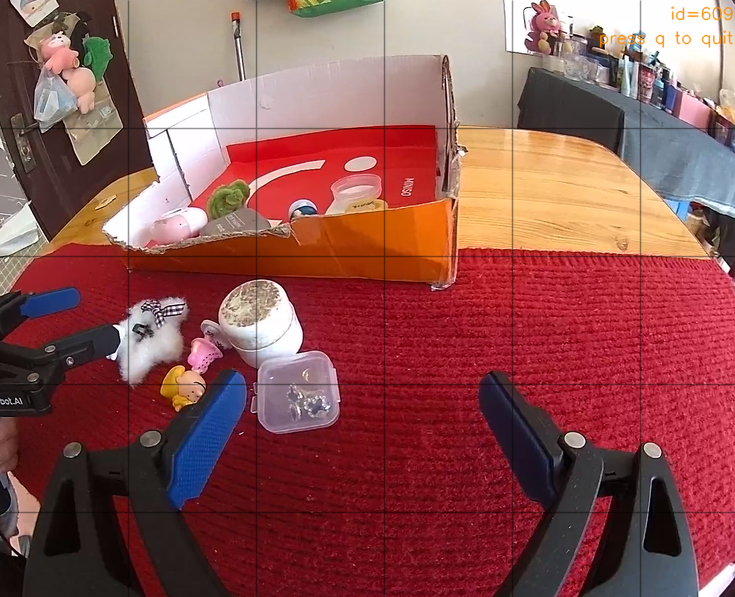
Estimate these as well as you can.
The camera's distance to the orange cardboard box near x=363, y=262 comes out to 6.4 inches.
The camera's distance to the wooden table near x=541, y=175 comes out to 10.6 inches.
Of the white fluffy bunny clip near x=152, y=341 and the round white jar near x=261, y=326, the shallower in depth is the round white jar.
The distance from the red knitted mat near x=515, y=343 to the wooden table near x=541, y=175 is 8.8 inches.
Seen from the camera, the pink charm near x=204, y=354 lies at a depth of 5.5 inches.
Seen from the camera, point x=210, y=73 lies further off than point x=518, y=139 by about 25.7 inches.
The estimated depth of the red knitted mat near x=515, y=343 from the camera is 5.6 inches.
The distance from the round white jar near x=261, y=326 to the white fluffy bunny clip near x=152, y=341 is 3.4 inches.
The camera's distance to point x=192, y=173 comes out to 11.6 inches.
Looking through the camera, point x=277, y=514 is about 3.9 inches away.
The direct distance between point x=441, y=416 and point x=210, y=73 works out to 60.9 inches.
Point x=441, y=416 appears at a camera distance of 4.8 inches.
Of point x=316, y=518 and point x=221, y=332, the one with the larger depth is point x=221, y=332.
